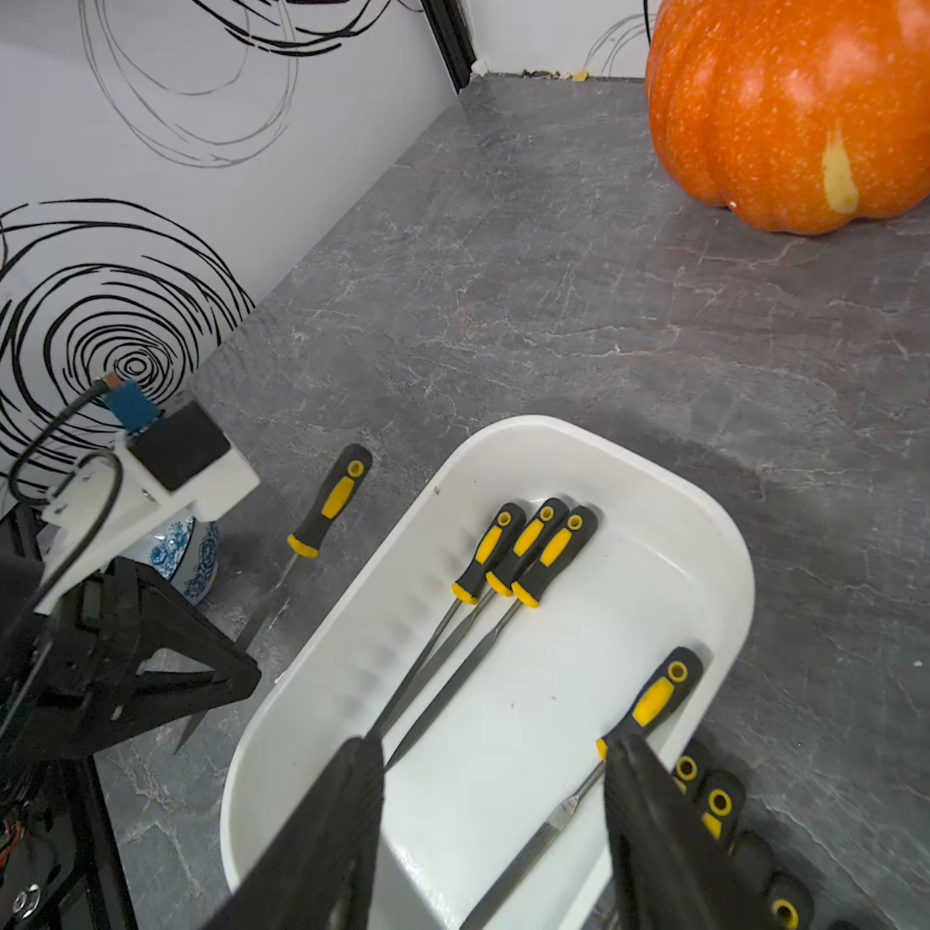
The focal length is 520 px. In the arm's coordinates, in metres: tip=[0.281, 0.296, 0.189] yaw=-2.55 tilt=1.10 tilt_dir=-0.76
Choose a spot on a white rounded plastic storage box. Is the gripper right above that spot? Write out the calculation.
White rounded plastic storage box: pixel (654, 589)
Going straight down, the gripper lands at: (649, 810)
Error right in the image ≈ 0.017 m
Error up in the image ≈ 0.092 m
Image right, in the arm's axes = (cos(yaw), sin(yaw)) = (cos(-2.55), sin(-2.55)) = (-0.830, -0.558)
Image up, in the arm's axes = (-sin(yaw), cos(yaw)) = (0.558, -0.830)
Move = error right × image right + error up × image up = 0.017 × (-0.830, -0.558) + 0.092 × (0.558, -0.830) = (0.037, -0.086) m
Goal = tip + move = (0.281, 0.296) + (0.037, -0.086) = (0.318, 0.210) m
Distance to move = √(0.037² + (-0.086)²) = 0.094 m
Lined up (within 0.02 m)? 0.094 ≥ 0.02, so no
